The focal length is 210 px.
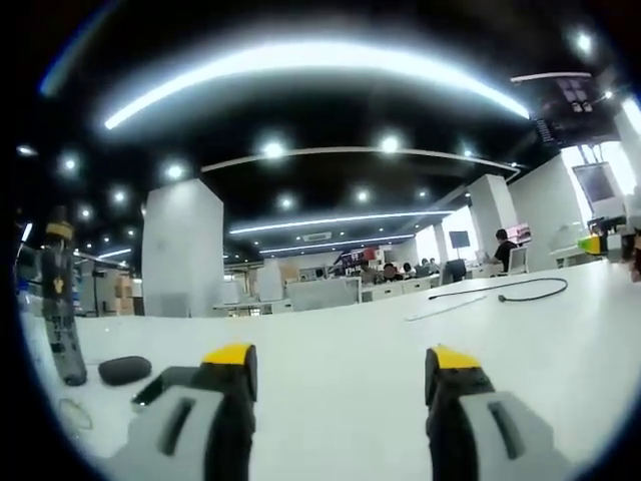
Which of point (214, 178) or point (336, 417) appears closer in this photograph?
point (336, 417)

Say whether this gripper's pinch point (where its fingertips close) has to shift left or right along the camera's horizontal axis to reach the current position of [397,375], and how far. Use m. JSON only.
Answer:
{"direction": "right", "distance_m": 0.080}

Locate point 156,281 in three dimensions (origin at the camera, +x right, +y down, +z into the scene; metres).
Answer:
(-2.430, 0.462, 2.051)

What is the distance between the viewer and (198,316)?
6.997 ft

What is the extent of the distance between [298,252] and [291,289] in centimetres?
484.0

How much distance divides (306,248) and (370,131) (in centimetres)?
384.2

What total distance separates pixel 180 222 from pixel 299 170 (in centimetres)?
225.2

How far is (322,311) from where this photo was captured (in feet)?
3.317

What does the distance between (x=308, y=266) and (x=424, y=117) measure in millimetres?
4652

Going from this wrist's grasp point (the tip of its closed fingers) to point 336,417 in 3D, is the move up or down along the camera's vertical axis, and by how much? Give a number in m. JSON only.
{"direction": "down", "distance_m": 0.113}

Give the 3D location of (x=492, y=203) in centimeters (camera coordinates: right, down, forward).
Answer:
(325.0, -89.6, 347.4)

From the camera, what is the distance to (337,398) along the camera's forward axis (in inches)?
7.62

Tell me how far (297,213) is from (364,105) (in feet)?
11.492

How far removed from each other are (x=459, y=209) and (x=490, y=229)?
2.632 meters

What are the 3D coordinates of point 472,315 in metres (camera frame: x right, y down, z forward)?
(0.318, 0.160, 0.404)

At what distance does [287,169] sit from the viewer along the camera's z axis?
11.662 ft

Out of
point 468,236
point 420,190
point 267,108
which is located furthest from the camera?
point 420,190

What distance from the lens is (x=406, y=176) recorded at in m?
4.186

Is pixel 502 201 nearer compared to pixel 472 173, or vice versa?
pixel 502 201

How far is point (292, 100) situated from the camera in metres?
2.064

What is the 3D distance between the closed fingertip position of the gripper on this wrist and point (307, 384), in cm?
17.6

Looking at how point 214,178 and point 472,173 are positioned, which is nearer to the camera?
point 214,178

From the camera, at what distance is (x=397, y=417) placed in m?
0.138

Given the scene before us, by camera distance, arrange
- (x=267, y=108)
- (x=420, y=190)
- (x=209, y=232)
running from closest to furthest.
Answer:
(x=267, y=108) → (x=209, y=232) → (x=420, y=190)

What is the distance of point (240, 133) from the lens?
7.935 feet

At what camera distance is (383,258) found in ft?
18.470

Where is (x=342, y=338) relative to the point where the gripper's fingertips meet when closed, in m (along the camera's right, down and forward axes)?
(0.015, 0.162, 0.337)
